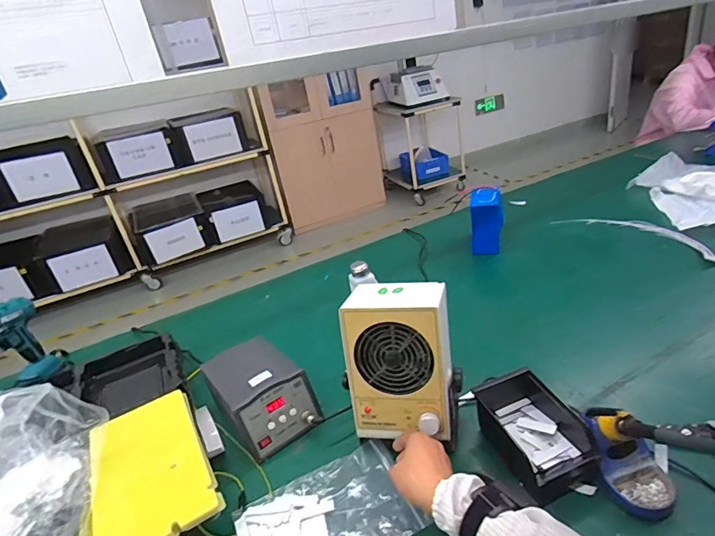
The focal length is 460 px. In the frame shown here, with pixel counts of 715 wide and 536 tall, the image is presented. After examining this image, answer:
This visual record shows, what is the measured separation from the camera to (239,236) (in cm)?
279.2

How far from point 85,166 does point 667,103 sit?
2.746m

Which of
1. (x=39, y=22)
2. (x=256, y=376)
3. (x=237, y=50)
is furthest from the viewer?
(x=256, y=376)

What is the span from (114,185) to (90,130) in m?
0.281

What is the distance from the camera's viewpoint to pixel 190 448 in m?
0.671

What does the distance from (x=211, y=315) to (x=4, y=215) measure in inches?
74.39

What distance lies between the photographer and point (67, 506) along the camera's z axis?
61.9cm

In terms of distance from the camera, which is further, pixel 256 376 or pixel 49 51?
pixel 256 376

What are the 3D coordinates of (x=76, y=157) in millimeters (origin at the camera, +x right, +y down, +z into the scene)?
(-1381, -547, 2403)

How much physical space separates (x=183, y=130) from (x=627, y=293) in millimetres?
2326

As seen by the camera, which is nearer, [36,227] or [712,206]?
[712,206]

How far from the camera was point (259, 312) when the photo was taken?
1.175 meters

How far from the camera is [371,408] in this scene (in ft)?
2.157

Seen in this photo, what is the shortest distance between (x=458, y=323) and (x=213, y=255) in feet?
6.918

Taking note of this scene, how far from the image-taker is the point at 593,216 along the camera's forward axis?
124.5cm

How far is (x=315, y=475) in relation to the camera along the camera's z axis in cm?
68.1

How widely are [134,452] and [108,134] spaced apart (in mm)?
2258

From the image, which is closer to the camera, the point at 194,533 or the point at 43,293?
the point at 194,533

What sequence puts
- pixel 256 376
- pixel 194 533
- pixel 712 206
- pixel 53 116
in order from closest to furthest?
1. pixel 194 533
2. pixel 256 376
3. pixel 712 206
4. pixel 53 116

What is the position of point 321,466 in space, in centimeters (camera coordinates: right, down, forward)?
(-5.1, 29.9, 69.5)

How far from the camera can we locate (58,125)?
2.328m

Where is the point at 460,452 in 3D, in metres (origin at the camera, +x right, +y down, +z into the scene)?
(0.162, 0.288, 0.700)

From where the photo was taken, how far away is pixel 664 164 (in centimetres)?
134.0
